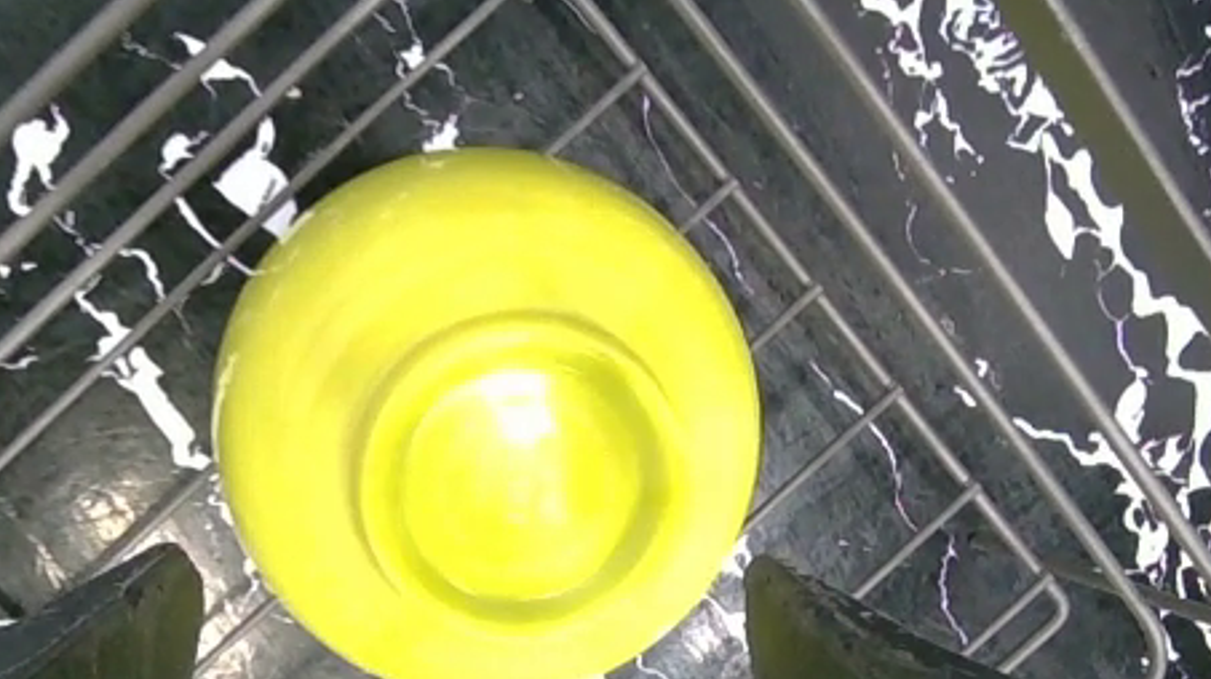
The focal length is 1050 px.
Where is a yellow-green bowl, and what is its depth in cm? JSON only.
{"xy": [490, 402], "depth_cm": 16.1}
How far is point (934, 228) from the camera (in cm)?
25.1
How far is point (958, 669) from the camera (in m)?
0.10
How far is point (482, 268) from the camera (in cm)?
16.4
